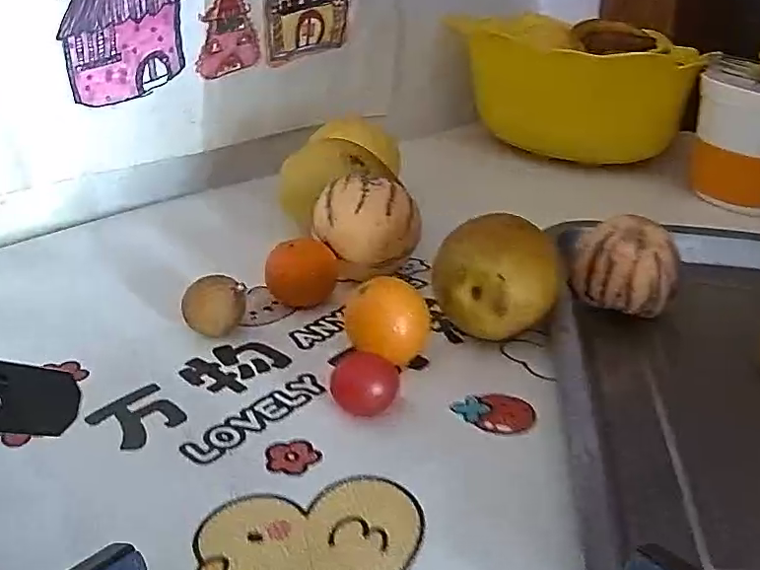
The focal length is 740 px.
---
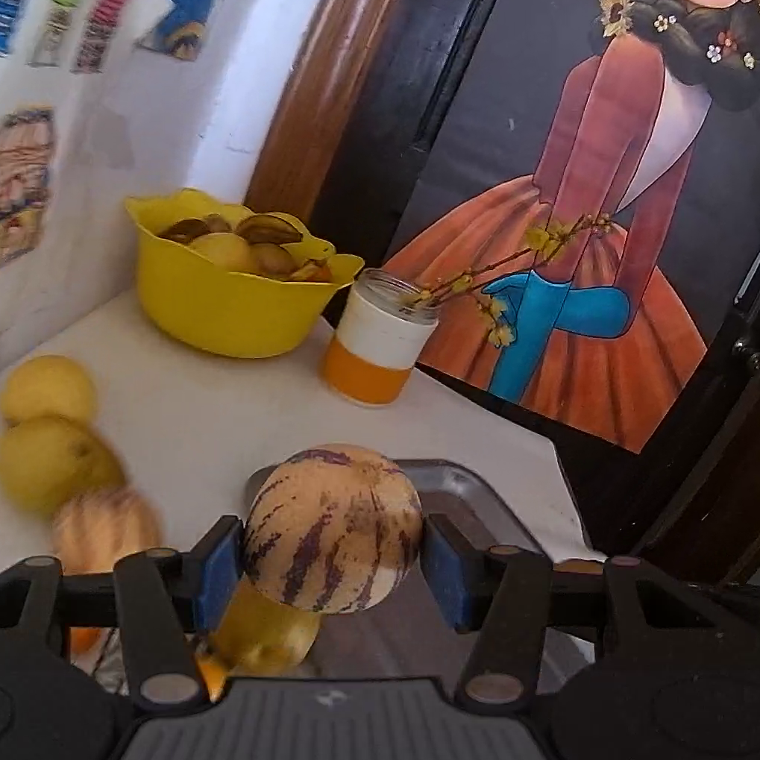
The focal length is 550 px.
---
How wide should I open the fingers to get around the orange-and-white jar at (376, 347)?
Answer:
7.3 centimeters
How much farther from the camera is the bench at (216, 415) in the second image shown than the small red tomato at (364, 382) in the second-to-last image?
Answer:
13.6 centimeters
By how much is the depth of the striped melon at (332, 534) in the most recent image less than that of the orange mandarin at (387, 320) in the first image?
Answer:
14.1 centimeters
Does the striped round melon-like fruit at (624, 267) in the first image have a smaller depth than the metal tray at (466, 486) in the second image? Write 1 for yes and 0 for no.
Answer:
1
